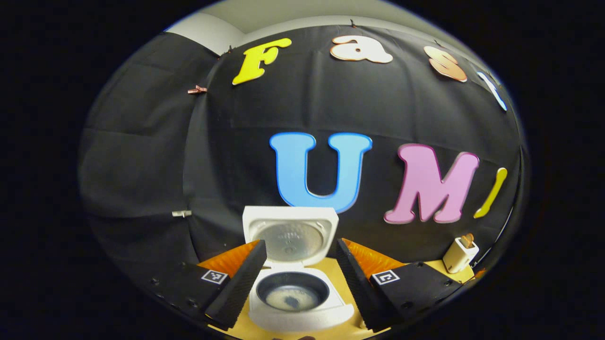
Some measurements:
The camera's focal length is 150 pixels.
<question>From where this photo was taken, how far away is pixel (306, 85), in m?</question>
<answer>0.433 metres</answer>
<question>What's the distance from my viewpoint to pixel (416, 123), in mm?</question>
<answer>340 millimetres</answer>
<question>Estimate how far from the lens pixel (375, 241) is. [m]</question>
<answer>0.494 metres</answer>
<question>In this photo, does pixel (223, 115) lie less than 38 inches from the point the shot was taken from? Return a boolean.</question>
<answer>true</answer>
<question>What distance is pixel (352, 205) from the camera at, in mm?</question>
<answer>483 millimetres</answer>
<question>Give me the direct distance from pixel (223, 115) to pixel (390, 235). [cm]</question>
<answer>89.5 centimetres</answer>
